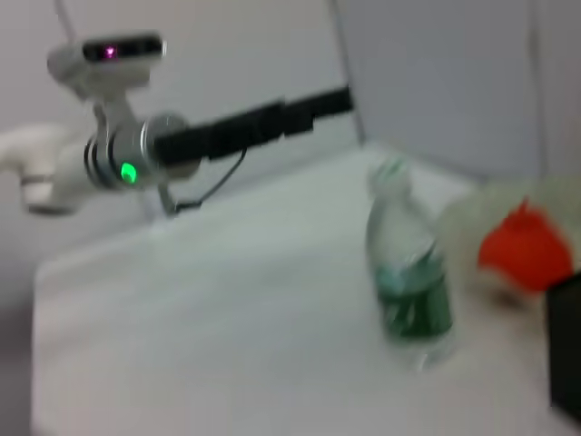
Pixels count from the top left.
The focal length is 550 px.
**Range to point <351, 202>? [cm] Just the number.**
78.6

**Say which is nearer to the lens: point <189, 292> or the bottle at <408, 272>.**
bottle at <408, 272>

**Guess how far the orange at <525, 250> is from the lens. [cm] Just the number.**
49.0

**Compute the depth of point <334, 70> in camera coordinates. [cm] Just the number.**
93.1

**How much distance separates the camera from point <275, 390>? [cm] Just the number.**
47.8

